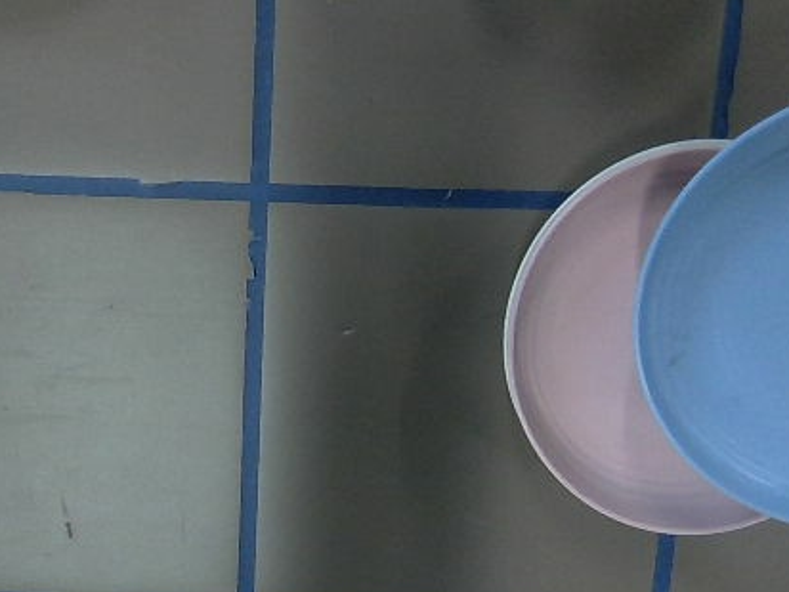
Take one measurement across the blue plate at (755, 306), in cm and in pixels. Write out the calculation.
Actual size: about 19.2 cm
Edge pixels: (756, 126), (756, 508)
Size in pixels = 508 - 126 = 382 px
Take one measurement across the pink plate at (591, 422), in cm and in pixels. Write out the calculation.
Actual size: about 19.3 cm
Edge pixels: (606, 170), (641, 527)
Size in pixels = sqrt((641 - 606)^2 + (527 - 170)^2) = 359 px
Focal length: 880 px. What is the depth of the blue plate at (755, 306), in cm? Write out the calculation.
Depth = focal length * actual size / size in pixels = 880 * 19.2 / 382 = 44.2 cm
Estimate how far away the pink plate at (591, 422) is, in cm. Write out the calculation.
Depth = focal length * actual size / size in pixels = 880 * 19.3 / 359 = 47.3 cm
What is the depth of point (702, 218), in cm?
44.8
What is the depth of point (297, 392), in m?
0.500
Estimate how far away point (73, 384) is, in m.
0.500
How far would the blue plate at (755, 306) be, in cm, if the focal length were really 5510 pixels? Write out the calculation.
Depth = focal length * actual size / size in pixels = 5510 * 19.2 / 382 = 276.9 cm
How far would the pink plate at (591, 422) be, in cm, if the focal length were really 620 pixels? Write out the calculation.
Depth = focal length * actual size / size in pixels = 620 * 19.3 / 359 = 33.3 cm
